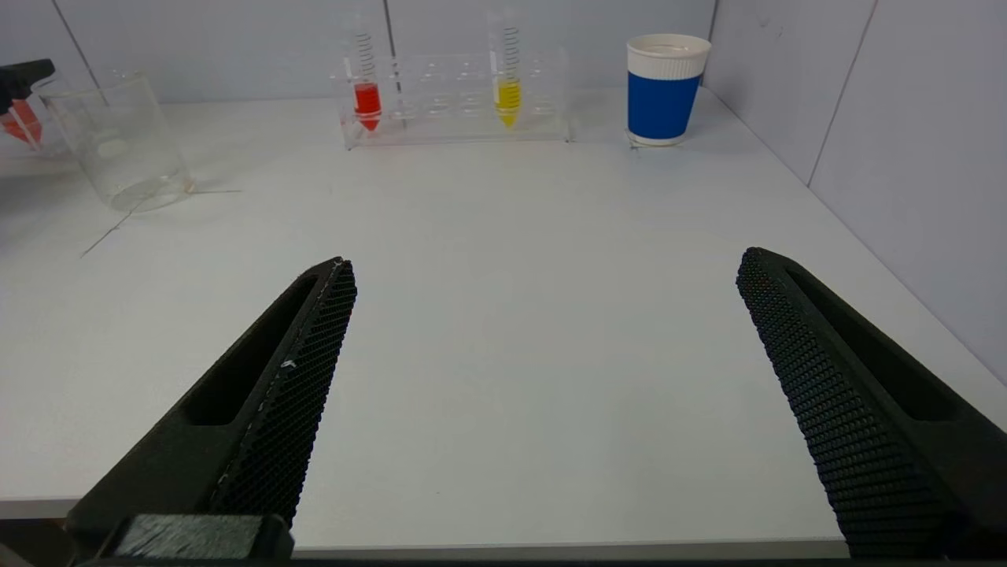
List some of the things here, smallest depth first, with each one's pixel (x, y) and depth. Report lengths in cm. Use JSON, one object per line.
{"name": "clear plastic beaker", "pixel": [118, 134], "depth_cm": 41.2}
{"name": "blue and white paper cup", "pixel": [665, 70], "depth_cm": 46.3}
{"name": "tube with yellow liquid", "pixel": [503, 29], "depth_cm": 47.7}
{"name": "tube with red liquid", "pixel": [367, 106], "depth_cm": 53.1}
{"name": "clear test tube rack", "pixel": [441, 98], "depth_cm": 63.5}

